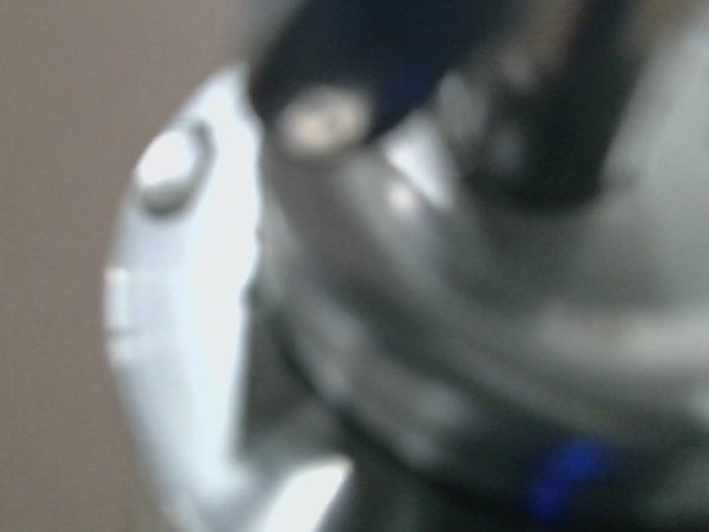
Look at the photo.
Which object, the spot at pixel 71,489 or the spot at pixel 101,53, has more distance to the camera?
spot at pixel 101,53
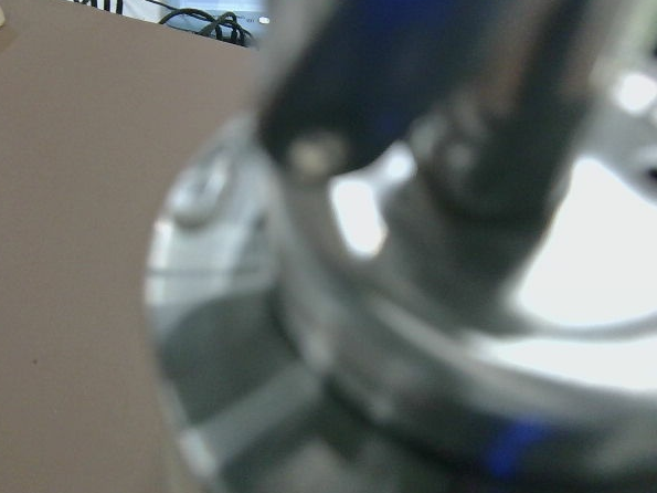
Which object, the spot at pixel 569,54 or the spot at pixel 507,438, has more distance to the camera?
spot at pixel 569,54
